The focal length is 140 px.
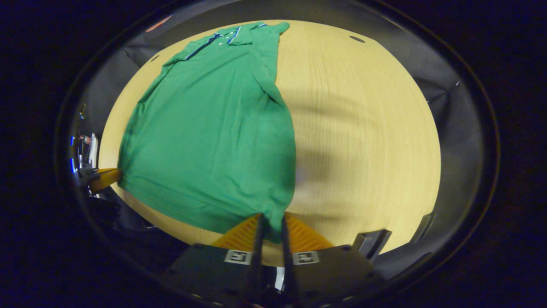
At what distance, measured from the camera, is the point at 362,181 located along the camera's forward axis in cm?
13.0

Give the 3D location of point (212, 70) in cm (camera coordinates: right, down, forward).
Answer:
(-9.5, -18.1, 16.5)

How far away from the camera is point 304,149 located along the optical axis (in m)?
0.141

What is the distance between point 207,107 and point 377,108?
0.234 meters

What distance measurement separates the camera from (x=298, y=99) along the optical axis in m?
0.149

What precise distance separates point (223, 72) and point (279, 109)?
0.127 m

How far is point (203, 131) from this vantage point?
151 millimetres

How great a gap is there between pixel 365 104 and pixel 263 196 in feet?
0.615

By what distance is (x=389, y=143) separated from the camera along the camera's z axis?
13.1 cm

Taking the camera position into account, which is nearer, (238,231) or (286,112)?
(238,231)

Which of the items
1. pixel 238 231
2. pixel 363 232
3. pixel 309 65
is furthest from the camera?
pixel 309 65

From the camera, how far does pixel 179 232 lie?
14.9cm

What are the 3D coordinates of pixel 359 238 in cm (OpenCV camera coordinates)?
(10.4, 9.5, 11.9)

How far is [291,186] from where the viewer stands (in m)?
0.136

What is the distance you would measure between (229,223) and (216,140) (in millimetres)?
106

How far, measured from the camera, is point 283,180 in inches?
5.40

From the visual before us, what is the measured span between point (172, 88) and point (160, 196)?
0.211 meters

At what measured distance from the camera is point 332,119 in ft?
0.465

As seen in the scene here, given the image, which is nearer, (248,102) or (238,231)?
(238,231)

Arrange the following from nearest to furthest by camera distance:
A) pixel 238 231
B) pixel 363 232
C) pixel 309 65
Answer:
1. pixel 238 231
2. pixel 363 232
3. pixel 309 65

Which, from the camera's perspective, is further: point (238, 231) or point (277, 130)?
point (277, 130)

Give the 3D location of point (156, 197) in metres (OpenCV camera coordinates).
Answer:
(-0.162, 0.049, 0.144)

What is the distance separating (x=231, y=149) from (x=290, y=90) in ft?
0.362
